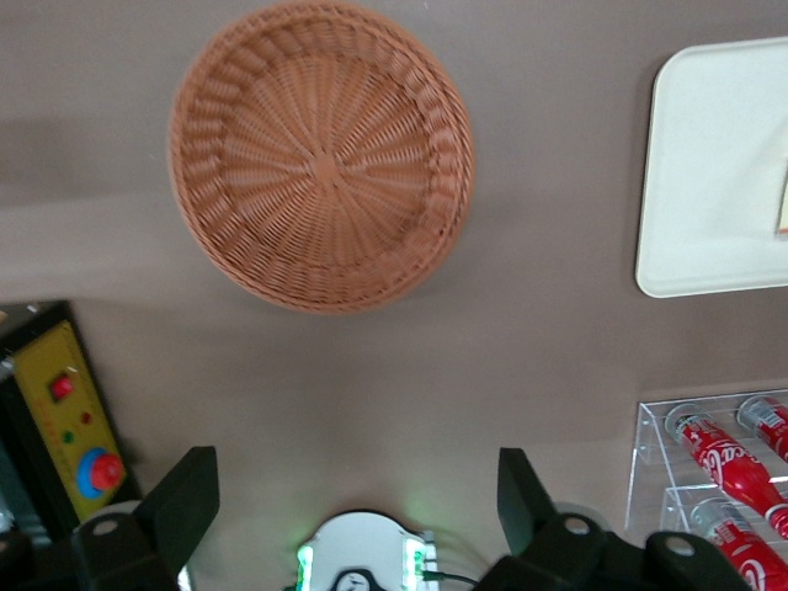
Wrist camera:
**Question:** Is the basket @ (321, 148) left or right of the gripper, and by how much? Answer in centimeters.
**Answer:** left 6.4

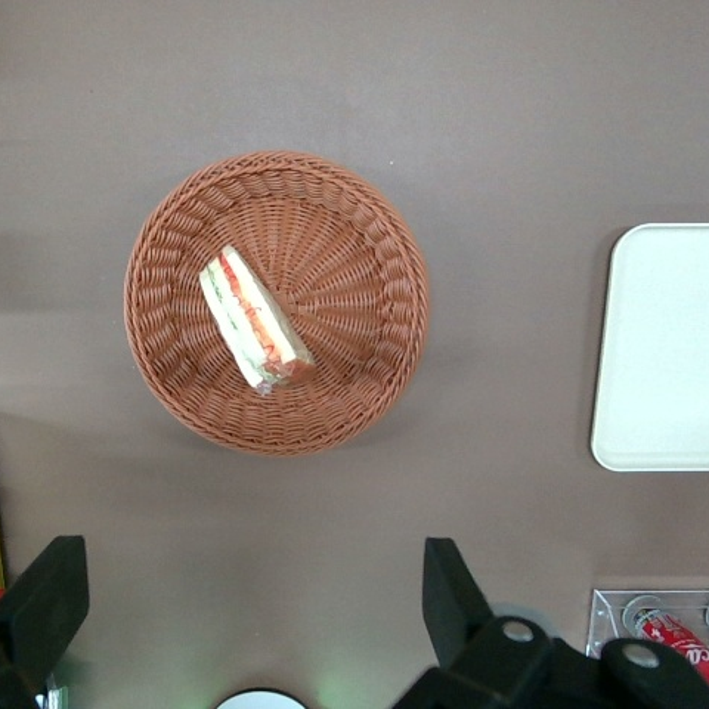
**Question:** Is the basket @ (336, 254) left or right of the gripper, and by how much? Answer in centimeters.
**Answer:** right 4.8

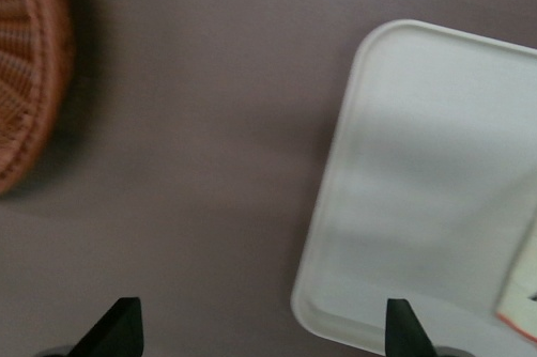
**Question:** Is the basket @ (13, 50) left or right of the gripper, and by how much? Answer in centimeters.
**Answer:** left 21.4

